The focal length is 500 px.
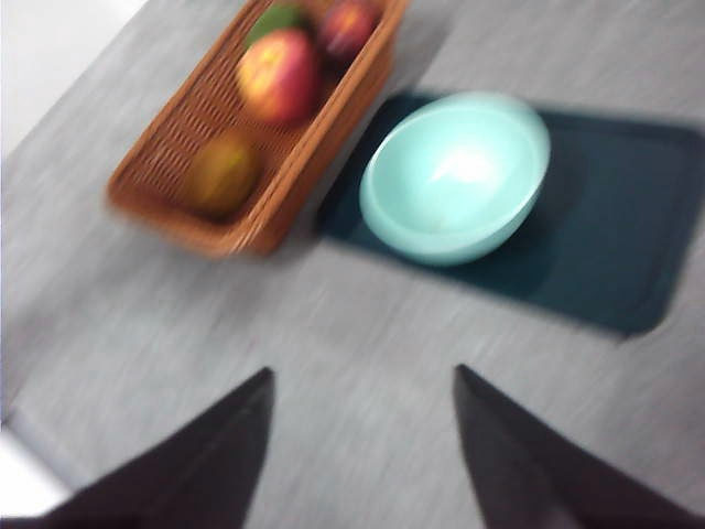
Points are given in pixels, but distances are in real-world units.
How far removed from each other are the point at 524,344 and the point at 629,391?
0.063 metres

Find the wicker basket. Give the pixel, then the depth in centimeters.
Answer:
(209, 105), 50.9 centimeters

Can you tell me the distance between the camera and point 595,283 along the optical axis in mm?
321

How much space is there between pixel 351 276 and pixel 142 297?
0.683 feet

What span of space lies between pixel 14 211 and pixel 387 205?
1.678 ft

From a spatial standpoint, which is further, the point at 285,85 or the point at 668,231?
the point at 285,85

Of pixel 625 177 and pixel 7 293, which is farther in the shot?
pixel 7 293

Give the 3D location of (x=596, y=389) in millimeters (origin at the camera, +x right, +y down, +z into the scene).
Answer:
(138, 75, 294)

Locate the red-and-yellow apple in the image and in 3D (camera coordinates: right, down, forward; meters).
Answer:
[279, 74], at (-0.072, -0.166, 0.437)

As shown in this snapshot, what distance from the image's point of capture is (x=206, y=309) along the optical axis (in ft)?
1.408

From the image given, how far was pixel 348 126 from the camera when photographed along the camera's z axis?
45.5cm

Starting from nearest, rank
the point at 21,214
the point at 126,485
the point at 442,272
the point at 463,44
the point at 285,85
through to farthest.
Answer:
the point at 126,485 < the point at 442,272 < the point at 285,85 < the point at 463,44 < the point at 21,214

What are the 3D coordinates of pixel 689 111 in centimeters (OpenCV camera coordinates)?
(23.7, -11.0, 36.1)

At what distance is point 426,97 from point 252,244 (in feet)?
0.690

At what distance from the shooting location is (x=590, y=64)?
0.414m

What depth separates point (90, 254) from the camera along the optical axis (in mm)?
519

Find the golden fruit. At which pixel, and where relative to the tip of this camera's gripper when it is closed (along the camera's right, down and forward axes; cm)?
(224, 173), offset (-12.0, -10.7, 30.8)

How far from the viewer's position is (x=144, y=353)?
1.404 ft

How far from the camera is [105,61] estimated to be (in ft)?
2.389

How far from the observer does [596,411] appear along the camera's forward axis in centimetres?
28.9
